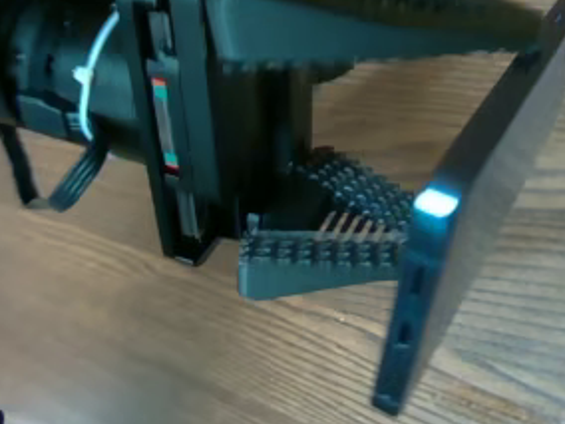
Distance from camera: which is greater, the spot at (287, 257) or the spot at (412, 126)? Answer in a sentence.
Between the spot at (287, 257) and the spot at (412, 126), the one lying at greater depth is the spot at (412, 126).
